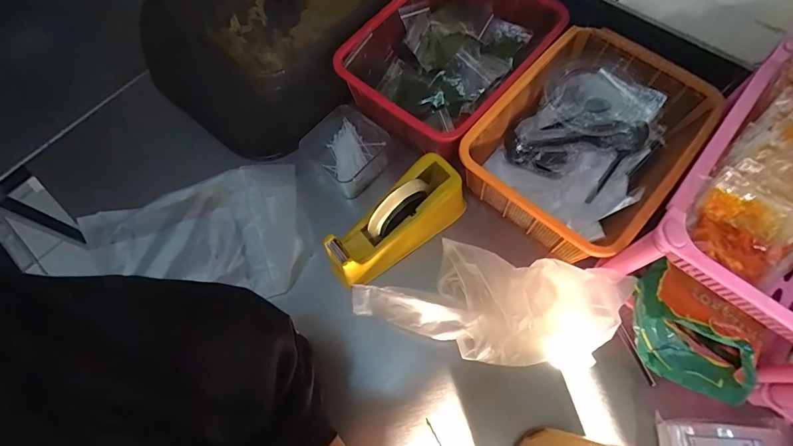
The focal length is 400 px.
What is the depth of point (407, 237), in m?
0.47
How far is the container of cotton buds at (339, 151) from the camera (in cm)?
59.5
